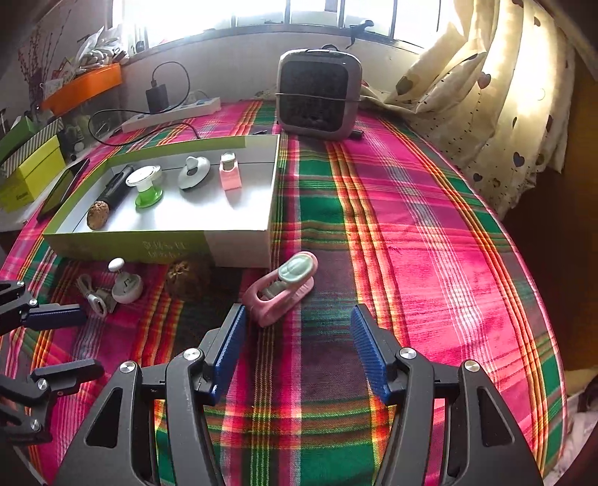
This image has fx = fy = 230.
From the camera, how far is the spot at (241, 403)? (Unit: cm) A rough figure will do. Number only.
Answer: 10
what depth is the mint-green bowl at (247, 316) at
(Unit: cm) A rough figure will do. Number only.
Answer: not found
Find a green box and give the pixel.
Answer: (123, 245)
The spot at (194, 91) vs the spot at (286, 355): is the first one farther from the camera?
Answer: yes
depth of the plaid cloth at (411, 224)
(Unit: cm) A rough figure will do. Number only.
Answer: 19
